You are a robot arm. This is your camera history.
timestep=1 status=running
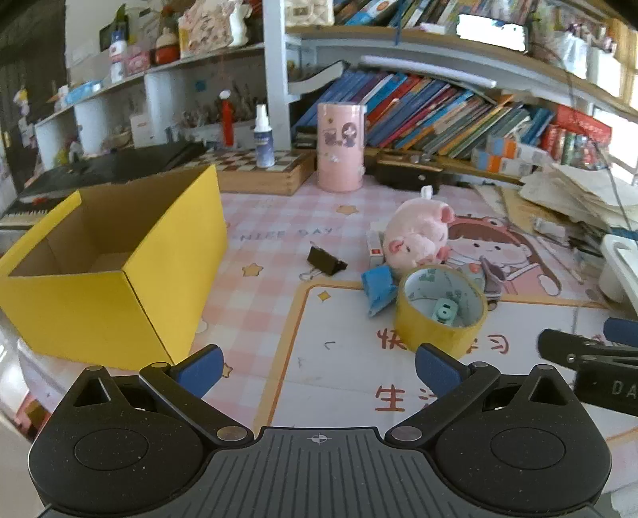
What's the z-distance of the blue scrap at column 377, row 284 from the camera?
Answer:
29.3 centimeters
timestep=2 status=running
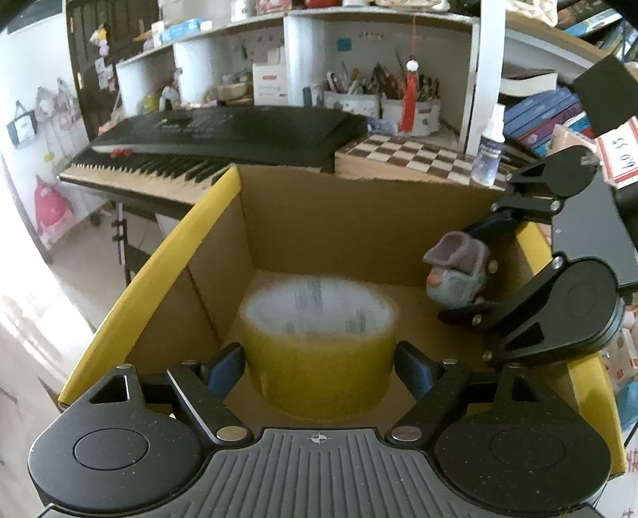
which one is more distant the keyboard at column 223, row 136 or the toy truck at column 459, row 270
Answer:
the keyboard
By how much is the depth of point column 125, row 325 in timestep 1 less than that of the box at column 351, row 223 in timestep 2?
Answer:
5.3 centimeters
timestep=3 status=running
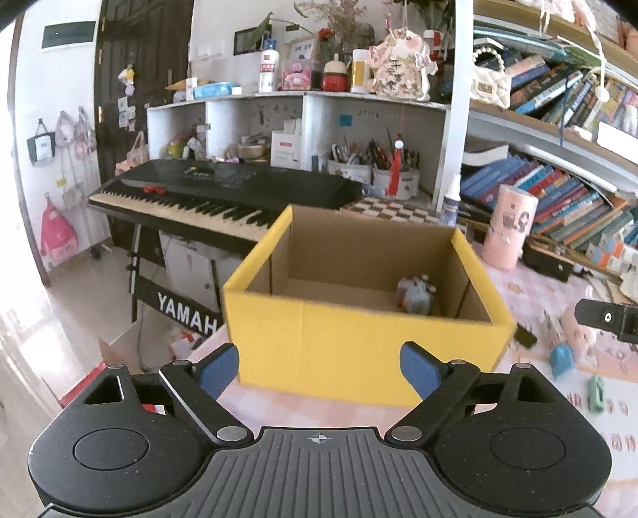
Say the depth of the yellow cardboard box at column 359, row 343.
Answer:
22.0 centimeters
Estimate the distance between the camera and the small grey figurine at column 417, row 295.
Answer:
37.4 centimeters
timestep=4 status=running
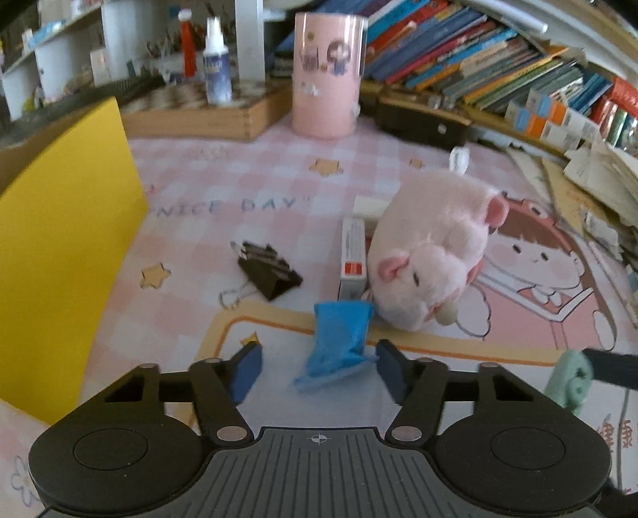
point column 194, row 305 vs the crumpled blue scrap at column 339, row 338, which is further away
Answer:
point column 194, row 305
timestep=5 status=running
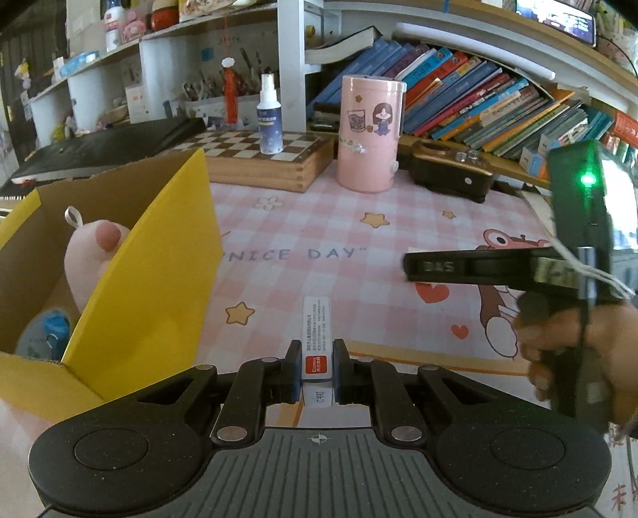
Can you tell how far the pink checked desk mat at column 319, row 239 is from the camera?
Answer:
32.3 centimeters
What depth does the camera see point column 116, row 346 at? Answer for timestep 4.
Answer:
15.8 centimeters
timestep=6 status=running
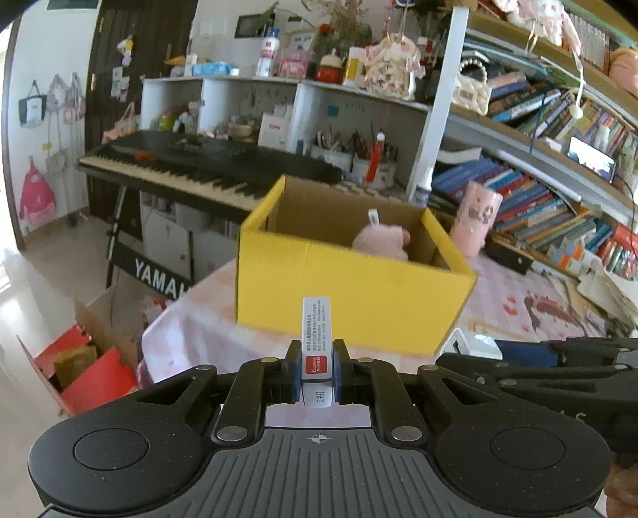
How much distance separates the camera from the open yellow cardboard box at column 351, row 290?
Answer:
28.5 centimeters
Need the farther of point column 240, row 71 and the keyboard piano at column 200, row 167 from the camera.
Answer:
point column 240, row 71
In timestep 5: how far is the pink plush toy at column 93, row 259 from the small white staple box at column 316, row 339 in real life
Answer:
16.6 centimeters
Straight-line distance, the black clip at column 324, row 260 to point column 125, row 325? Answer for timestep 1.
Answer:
22.1 centimeters
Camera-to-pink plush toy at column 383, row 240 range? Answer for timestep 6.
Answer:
36.6 centimeters
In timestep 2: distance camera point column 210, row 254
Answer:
20.2 centimeters
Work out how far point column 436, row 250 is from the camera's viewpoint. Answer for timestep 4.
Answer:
15.0 centimeters
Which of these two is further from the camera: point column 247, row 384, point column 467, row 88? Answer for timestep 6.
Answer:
point column 467, row 88
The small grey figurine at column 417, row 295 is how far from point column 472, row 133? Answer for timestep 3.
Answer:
67.4 centimeters
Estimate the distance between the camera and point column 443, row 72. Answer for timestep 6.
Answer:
54.8 centimeters
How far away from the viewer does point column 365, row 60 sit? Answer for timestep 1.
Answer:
49.3 centimeters
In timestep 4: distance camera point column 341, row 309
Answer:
16.0 centimeters
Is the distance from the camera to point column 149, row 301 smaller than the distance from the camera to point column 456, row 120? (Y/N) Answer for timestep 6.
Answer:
N
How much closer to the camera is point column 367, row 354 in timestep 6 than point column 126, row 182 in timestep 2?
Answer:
17.3 centimeters
